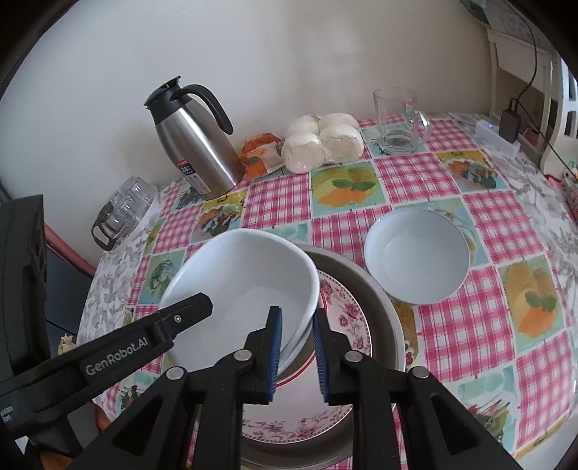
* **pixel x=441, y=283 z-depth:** 18.6 cm
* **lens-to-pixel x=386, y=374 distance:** 6.8 cm
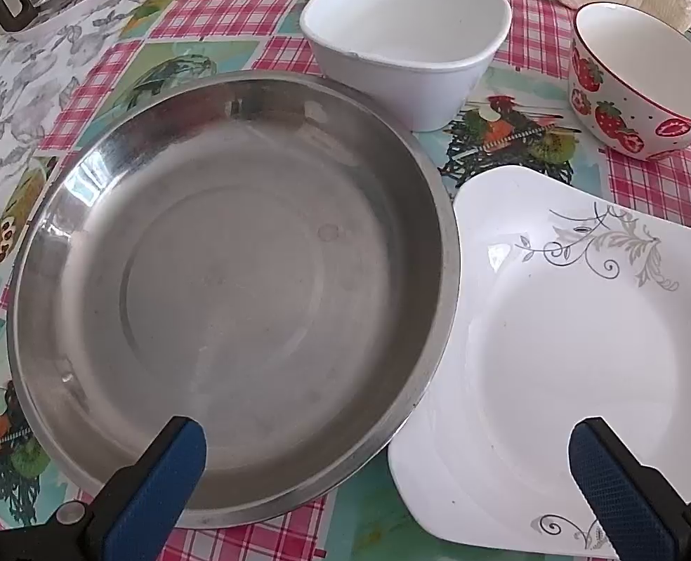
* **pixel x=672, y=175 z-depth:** 21.5 cm
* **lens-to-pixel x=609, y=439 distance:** 8.1 cm
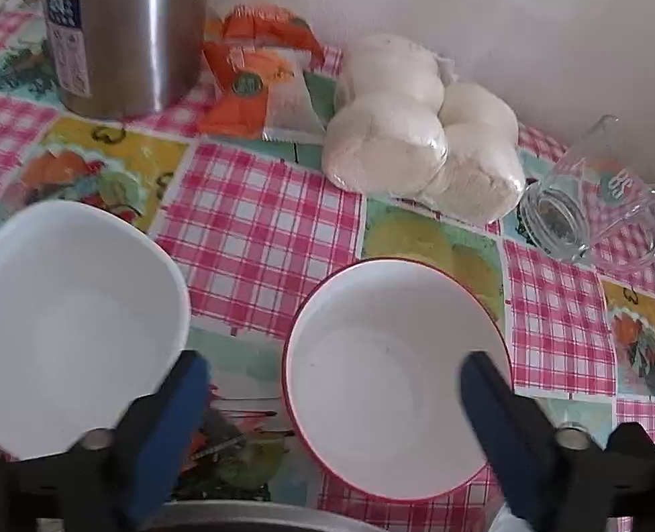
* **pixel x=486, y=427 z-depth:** 9.2 cm
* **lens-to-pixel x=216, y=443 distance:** 19.0 cm
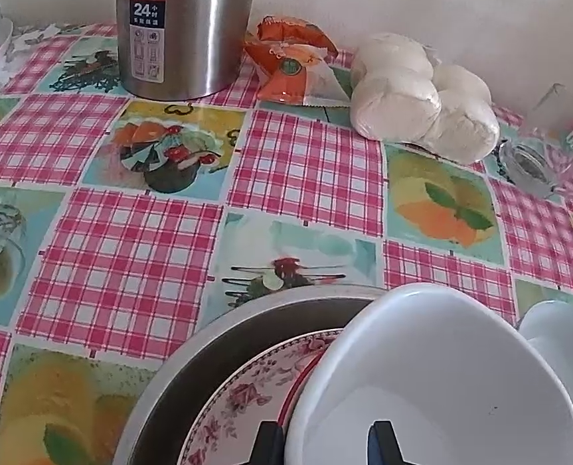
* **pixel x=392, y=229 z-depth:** 31.5 cm
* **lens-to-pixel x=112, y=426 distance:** 19.5 cm
